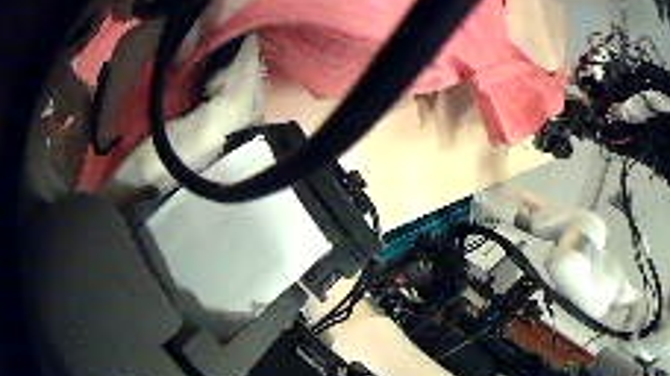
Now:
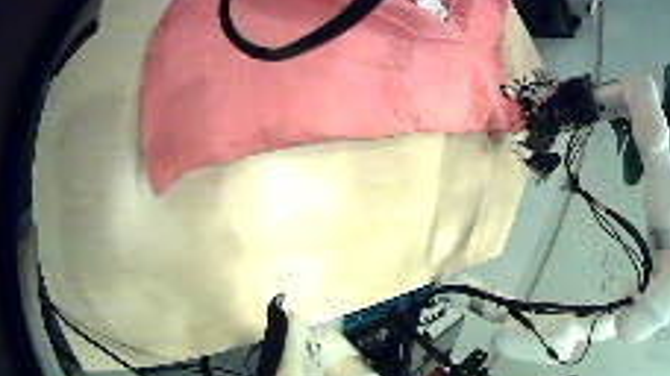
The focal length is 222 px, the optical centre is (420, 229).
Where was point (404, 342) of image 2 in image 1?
[451, 275]
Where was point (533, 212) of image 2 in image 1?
hidden
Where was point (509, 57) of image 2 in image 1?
out of view
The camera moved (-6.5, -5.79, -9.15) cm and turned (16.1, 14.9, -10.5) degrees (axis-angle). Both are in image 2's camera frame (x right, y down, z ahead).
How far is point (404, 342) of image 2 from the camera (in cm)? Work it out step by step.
Match in image 1: (451, 275)
Lens distortion: too large to triangulate
Depth by eye: about 72.7 cm
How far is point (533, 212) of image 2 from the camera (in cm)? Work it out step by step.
Match in image 1: hidden, so can't triangulate
Depth by eye: about 124.7 cm
